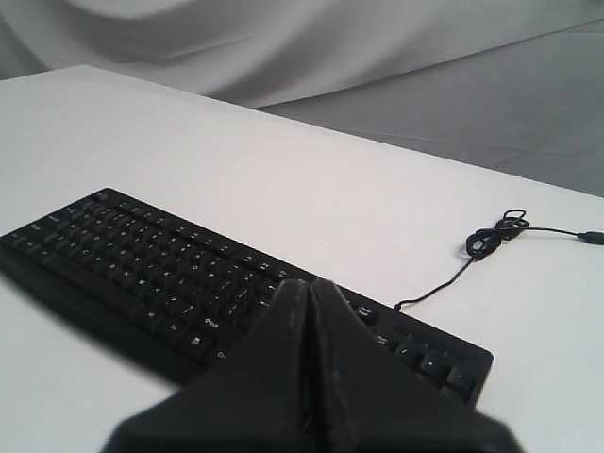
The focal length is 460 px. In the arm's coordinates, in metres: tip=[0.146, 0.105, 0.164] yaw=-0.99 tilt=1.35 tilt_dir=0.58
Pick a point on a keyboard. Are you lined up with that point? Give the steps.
Keyboard: at (171, 274)
Where the gripper would land if lowered vertically: below the image
Gap right in the image ≈ -0.105 m
Gap up in the image ≈ 0.219 m
Image right, in the arm's axes = (cos(yaw), sin(yaw)) = (cos(-0.99), sin(-0.99)) = (0.549, -0.836)
Image up, in the arm's axes = (-sin(yaw), cos(yaw)) = (0.836, 0.549)
Move = gap right × image right + gap up × image up = -0.105 × (0.549, -0.836) + 0.219 × (0.836, 0.549) = (0.125, 0.208) m
Goal = tip + move = (0.146, 0.105) + (0.125, 0.208) = (0.271, 0.313) m
Distance to move = √(0.125² + 0.208²) = 0.243 m
Lined up (within 0.02 m)? 0.243 ≥ 0.02, so no
